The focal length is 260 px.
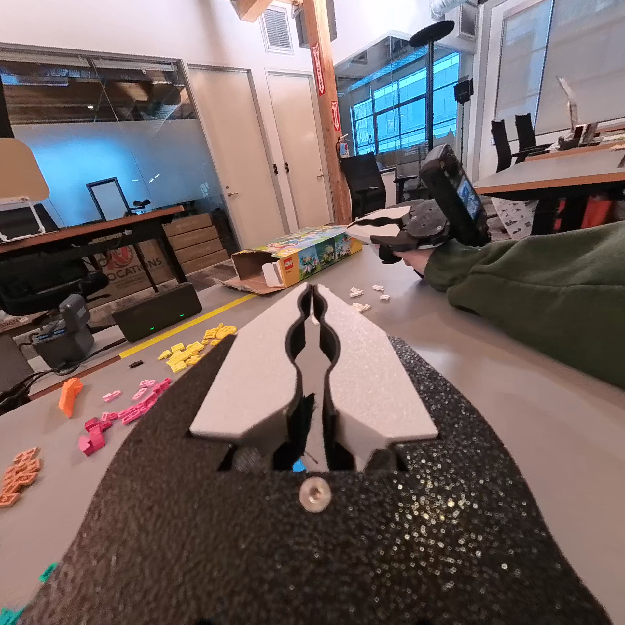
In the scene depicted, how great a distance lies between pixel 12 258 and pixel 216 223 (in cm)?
289.9

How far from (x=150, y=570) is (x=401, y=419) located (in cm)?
5.7

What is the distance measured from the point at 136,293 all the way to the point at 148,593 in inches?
163.11

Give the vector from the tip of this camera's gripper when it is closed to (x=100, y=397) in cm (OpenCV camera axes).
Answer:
(-25.3, 11.6, 16.0)

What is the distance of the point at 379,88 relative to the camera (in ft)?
16.231

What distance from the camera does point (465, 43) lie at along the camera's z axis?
4.692 m

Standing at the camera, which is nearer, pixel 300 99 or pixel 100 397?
pixel 100 397

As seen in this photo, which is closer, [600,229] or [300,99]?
[600,229]

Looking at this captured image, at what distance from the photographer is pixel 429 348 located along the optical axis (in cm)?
27.7

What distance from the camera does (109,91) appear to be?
9.383ft

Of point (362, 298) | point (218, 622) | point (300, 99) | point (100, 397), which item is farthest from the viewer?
point (300, 99)

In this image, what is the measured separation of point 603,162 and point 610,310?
181.3cm

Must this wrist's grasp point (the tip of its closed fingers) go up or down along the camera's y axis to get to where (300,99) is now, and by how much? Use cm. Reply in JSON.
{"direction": "up", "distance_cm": 349.5}

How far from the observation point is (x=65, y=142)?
274.7 centimetres

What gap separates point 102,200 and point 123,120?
5.808 feet

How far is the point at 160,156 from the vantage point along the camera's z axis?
10.750ft

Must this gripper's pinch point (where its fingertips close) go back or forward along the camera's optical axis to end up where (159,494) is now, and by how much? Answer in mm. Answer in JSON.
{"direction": "back", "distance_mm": 99}

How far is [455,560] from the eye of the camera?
4.2 centimetres

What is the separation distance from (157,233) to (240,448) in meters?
1.753

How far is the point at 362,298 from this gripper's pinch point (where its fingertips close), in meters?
0.274

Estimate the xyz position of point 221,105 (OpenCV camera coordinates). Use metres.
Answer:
(-1.247, -2.829, 3.580)

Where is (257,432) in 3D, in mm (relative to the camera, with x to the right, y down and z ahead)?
(-14, 30, 65)

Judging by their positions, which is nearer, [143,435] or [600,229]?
[143,435]

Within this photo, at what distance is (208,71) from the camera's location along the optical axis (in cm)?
339.4

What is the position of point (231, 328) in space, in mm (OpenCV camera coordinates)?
(-122, 24, 396)

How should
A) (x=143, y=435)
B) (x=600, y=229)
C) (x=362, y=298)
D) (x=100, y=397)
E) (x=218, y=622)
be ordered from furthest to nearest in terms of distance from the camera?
(x=362, y=298) > (x=100, y=397) > (x=600, y=229) > (x=143, y=435) > (x=218, y=622)

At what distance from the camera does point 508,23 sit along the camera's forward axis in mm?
4748
